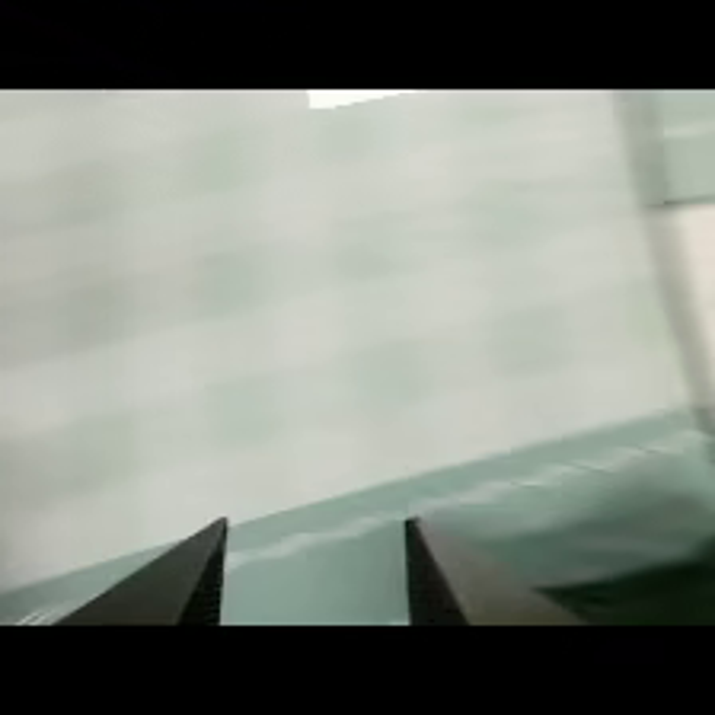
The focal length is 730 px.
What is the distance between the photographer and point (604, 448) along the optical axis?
16.26 inches

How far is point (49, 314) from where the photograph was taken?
17.39 inches

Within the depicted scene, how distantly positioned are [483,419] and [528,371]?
40mm

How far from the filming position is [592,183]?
0.451m

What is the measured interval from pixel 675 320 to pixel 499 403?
118mm

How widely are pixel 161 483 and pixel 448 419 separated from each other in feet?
0.543

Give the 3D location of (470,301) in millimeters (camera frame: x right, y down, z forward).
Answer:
(94, -56, 431)

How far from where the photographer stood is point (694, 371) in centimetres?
42.3

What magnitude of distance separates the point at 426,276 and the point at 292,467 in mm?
139

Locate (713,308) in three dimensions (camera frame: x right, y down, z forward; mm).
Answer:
(237, -53, 433)

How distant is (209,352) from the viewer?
429 mm

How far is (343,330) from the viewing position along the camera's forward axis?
428 mm

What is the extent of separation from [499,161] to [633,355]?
0.476ft

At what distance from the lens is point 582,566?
398 mm

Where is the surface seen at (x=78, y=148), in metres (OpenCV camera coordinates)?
(-0.149, -0.159, 0.469)

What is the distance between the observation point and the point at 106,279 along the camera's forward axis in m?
0.446

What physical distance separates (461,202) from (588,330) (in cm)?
10.9

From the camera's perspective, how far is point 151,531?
1.324ft
